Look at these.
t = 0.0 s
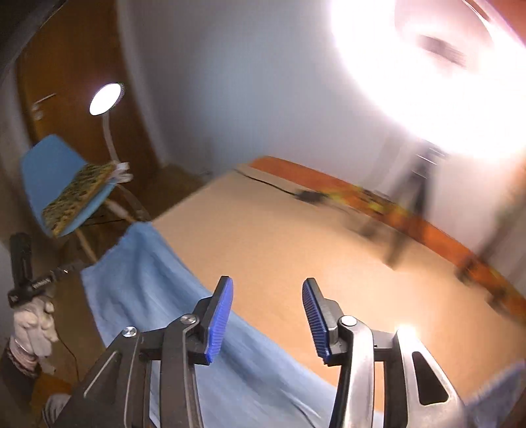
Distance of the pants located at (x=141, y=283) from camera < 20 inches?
Yes
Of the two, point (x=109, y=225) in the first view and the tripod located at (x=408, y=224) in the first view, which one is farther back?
point (x=109, y=225) in the first view
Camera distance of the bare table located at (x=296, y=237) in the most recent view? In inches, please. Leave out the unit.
14.4
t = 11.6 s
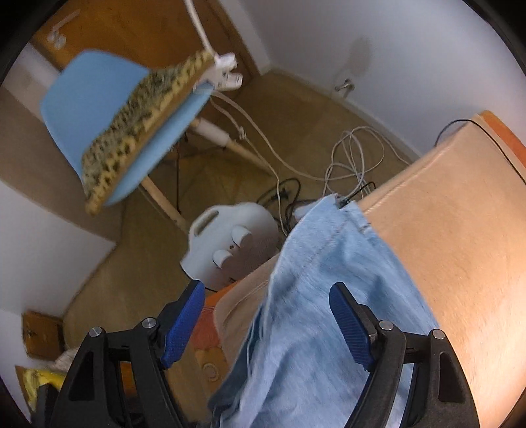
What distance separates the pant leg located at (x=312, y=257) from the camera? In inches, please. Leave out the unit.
6.5
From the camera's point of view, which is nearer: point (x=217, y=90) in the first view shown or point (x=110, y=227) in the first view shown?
point (x=217, y=90) in the first view shown
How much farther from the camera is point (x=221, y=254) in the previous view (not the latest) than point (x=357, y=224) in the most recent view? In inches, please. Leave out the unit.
7.5
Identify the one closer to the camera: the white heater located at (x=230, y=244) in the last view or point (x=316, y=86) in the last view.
white heater located at (x=230, y=244) in the last view
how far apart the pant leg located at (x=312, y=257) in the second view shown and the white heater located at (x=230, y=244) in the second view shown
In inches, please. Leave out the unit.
10.1
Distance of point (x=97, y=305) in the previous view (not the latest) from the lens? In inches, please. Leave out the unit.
10.1
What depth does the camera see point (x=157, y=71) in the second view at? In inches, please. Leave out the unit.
13.3
